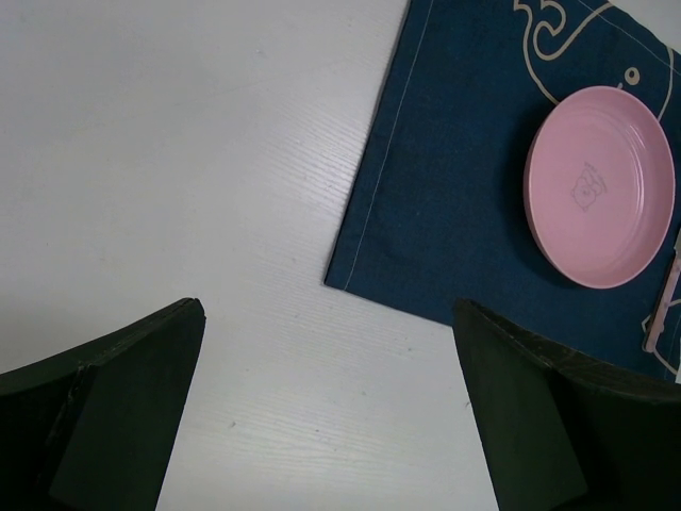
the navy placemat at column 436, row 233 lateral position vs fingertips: right by 3.6 inches
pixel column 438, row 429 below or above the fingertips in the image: below
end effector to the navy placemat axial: 7.0 inches
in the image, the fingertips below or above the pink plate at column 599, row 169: below
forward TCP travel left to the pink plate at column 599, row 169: 10.5 inches
